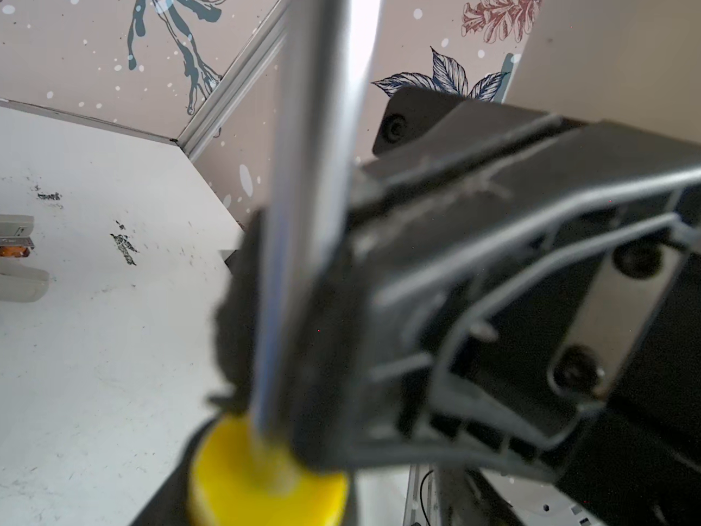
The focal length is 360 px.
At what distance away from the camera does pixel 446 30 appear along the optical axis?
63.1 centimetres

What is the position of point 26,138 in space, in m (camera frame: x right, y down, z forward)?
(-0.395, -0.143, 0.408)

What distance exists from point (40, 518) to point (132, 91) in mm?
594

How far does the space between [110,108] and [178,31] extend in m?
0.17

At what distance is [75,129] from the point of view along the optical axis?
1.599ft

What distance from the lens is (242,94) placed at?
0.75 meters

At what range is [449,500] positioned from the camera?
0.269ft

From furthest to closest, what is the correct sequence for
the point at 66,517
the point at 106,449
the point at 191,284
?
the point at 191,284, the point at 106,449, the point at 66,517

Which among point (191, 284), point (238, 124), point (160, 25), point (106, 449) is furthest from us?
point (238, 124)

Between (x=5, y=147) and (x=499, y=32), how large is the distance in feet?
2.35

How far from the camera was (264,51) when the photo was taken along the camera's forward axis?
2.320 ft

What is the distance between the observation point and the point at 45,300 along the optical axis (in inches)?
12.30

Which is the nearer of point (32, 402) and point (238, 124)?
point (32, 402)

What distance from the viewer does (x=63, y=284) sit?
1.097 feet

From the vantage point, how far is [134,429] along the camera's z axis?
0.31 metres

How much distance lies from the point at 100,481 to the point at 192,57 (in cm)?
63.1

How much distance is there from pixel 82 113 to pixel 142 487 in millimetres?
546

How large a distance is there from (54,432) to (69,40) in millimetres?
482

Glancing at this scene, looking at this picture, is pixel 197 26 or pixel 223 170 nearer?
pixel 197 26

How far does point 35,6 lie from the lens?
0.40m

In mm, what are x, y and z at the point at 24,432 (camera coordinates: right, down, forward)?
(-230, 111, 244)

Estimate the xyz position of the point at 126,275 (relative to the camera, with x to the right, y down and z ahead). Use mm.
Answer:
(-260, 13, 405)

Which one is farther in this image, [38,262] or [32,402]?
[38,262]
